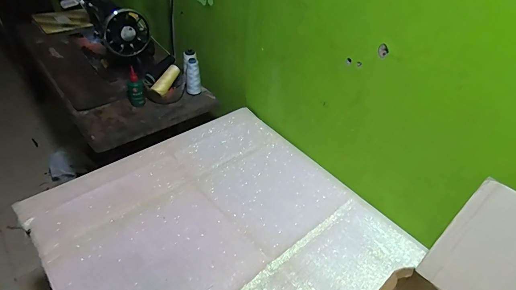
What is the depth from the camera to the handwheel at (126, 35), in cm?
93.4
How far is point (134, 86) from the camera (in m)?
0.904
